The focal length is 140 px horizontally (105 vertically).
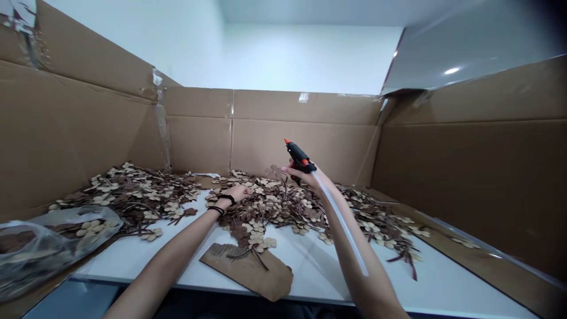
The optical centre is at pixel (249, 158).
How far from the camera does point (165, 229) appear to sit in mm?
384

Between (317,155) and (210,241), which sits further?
(317,155)

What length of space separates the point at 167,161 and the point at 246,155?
0.450 metres

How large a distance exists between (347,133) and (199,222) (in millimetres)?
811

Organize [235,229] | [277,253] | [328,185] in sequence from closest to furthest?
1. [328,185]
2. [277,253]
3. [235,229]

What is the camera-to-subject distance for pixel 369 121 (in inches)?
26.59

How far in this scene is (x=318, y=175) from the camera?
0.273 metres

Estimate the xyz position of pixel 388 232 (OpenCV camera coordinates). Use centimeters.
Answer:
(40.0, 28.3, 39.9)

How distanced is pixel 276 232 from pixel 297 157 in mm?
309

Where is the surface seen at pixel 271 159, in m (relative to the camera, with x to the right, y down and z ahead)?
(0.121, 0.011, 0.761)

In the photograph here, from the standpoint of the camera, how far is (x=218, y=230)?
394 millimetres

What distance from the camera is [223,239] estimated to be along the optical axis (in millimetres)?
366

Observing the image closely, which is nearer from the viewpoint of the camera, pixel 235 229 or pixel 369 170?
pixel 235 229

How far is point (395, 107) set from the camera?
2.042 ft

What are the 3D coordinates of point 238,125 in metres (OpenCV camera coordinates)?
(-0.056, -0.227, 0.716)

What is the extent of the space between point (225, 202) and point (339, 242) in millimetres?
286

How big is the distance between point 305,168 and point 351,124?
60.8 centimetres

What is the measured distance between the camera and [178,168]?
83.2 centimetres

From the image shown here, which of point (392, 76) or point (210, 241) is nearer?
point (210, 241)

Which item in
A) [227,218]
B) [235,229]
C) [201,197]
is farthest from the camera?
[201,197]

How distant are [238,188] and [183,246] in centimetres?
25.2

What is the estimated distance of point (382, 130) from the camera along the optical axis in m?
0.683

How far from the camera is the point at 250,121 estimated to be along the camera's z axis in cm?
70.7
